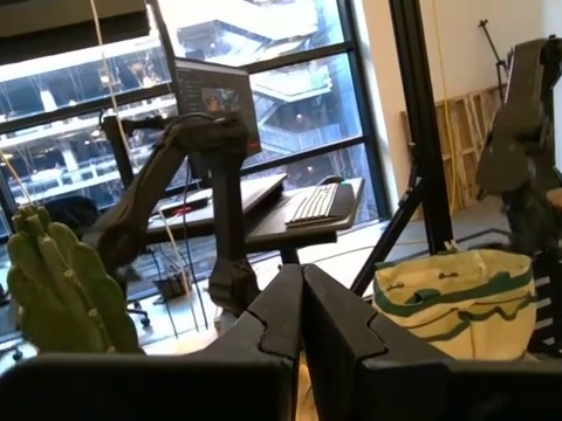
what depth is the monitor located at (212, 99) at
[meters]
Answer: 1.29 metres
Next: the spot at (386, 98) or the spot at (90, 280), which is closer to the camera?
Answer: The spot at (90, 280)
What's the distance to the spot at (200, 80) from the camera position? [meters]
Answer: 1.22 metres
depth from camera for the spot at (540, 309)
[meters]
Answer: 0.74 metres
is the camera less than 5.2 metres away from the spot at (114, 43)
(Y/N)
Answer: Y
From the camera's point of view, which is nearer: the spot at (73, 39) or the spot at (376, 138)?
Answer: The spot at (73, 39)
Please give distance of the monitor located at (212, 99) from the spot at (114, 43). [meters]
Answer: 1.91 metres
